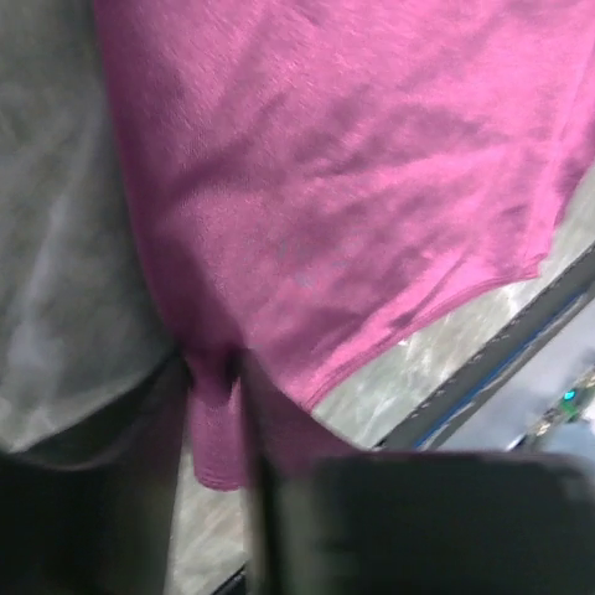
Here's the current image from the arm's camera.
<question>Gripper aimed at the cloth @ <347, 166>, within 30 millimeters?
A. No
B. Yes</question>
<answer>A. No</answer>
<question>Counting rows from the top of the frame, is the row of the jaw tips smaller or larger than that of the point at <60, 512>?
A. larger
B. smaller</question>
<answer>B. smaller</answer>
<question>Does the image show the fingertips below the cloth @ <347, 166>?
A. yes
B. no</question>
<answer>A. yes</answer>
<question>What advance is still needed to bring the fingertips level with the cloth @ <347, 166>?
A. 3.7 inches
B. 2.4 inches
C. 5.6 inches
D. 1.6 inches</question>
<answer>D. 1.6 inches</answer>
